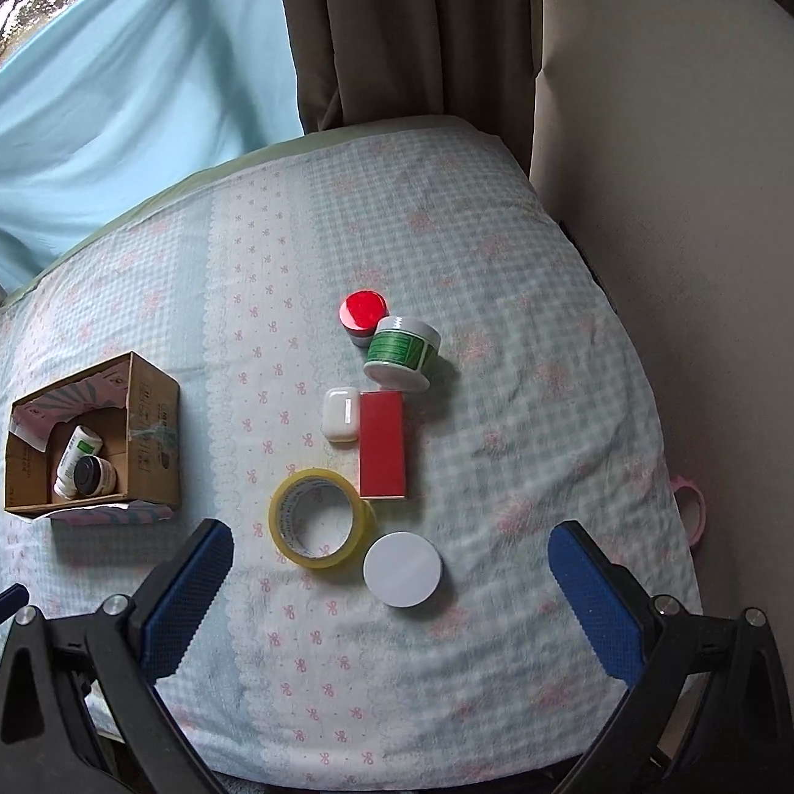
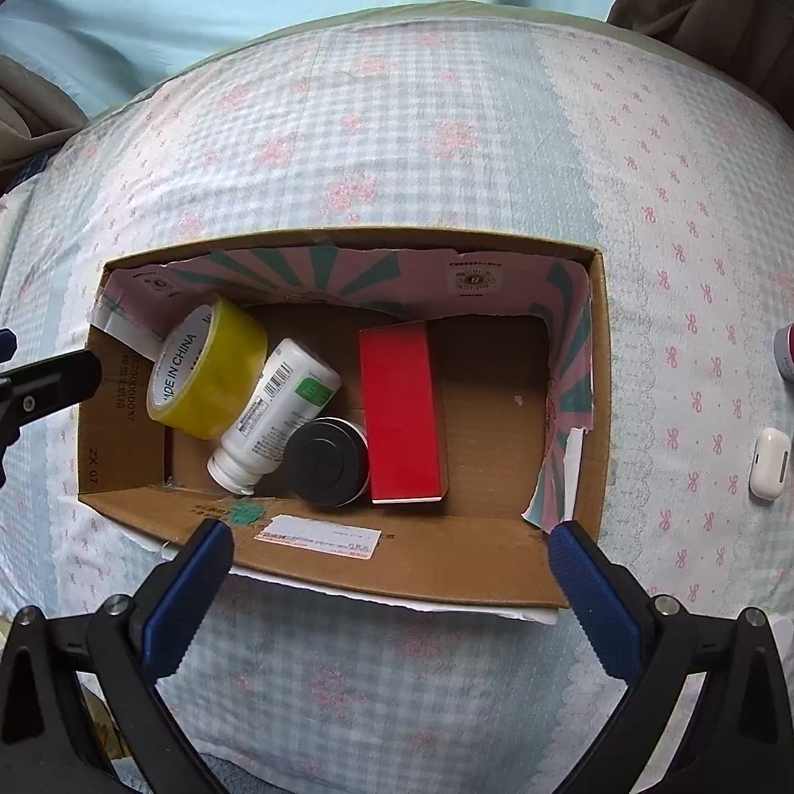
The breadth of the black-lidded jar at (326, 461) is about 5 centimetres.
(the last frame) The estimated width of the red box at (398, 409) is 4 centimetres.
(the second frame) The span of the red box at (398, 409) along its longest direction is 10 centimetres.
